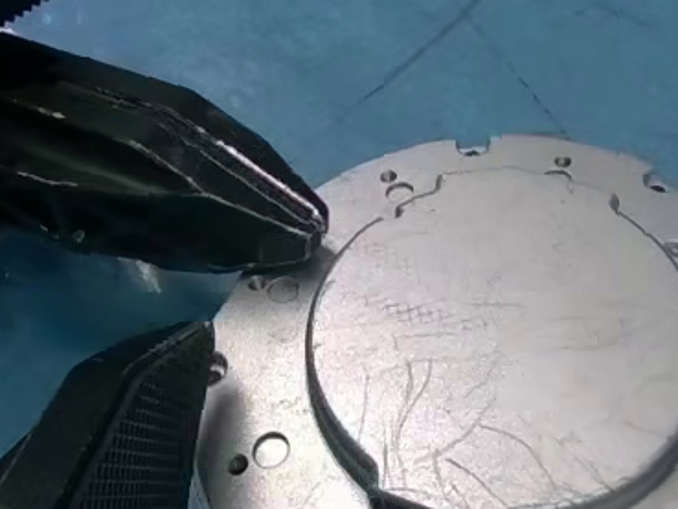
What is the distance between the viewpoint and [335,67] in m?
0.221

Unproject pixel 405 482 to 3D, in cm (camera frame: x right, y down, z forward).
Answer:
(0.8, 2.7, 8.5)

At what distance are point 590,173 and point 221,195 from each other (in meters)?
0.062

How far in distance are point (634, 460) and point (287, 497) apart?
1.68 inches

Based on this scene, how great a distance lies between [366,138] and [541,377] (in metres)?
0.117

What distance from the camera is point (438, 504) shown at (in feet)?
0.273

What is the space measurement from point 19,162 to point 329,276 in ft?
0.167

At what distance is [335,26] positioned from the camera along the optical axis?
0.770 feet

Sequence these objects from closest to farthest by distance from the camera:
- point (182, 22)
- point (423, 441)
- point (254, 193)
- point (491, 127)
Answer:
1. point (423, 441)
2. point (254, 193)
3. point (491, 127)
4. point (182, 22)

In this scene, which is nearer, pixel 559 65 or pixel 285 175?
pixel 285 175

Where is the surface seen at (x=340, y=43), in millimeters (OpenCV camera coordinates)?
(1, -66, 229)

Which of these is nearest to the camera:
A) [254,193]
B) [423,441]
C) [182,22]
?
[423,441]

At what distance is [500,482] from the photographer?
0.276 ft

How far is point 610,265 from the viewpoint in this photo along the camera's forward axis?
101 mm

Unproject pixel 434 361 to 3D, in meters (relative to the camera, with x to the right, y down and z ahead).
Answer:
(0.013, 0.014, 0.096)

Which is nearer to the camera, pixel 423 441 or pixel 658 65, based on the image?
pixel 423 441

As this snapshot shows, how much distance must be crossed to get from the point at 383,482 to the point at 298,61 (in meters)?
0.165

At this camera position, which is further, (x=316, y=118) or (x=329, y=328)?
(x=316, y=118)

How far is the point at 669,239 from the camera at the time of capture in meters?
0.111

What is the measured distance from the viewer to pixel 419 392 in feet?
0.305

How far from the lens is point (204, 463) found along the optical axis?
0.319 ft

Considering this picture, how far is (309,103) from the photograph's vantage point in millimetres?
210
